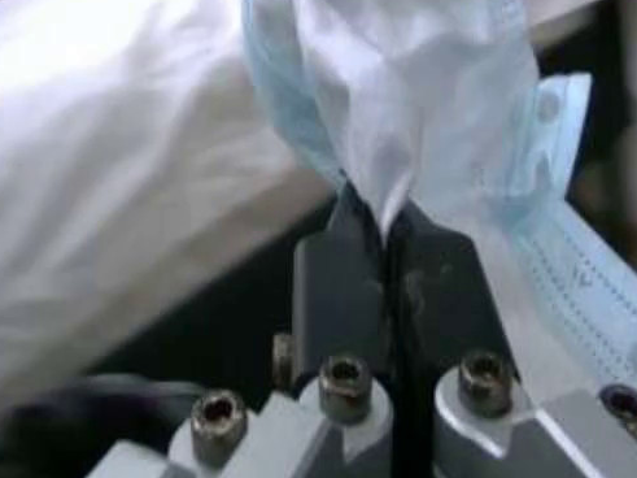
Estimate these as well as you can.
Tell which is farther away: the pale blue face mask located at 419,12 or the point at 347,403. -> the pale blue face mask located at 419,12
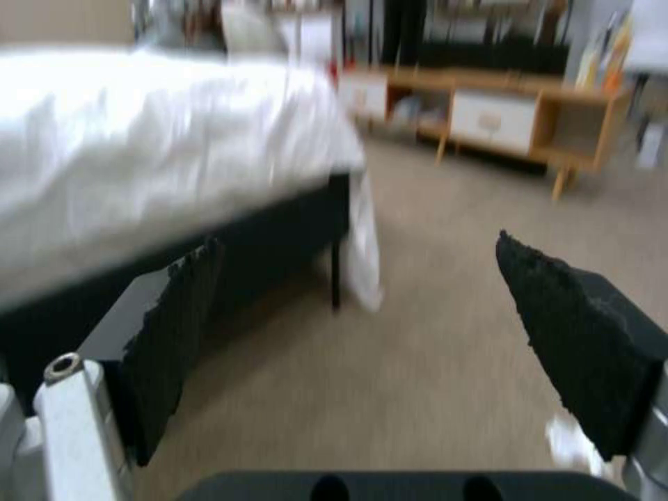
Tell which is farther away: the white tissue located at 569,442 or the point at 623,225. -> the point at 623,225
